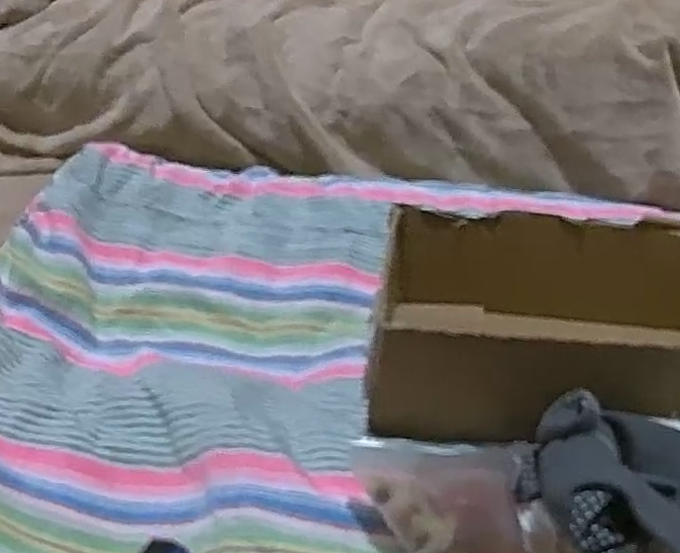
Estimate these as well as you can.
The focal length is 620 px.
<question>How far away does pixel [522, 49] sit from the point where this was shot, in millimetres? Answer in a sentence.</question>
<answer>The camera is separated from pixel [522, 49] by 477 mm.</answer>
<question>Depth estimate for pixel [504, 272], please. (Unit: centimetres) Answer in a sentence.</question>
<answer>From the viewpoint of this photo, pixel [504, 272] is 35.9 cm away.</answer>
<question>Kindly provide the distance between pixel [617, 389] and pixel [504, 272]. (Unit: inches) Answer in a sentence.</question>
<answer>Between pixel [617, 389] and pixel [504, 272], the distance is 4.9 in.</answer>
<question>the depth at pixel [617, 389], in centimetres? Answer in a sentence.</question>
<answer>Pixel [617, 389] is at a depth of 24.9 cm.</answer>
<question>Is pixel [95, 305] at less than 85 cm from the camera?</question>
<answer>yes</answer>
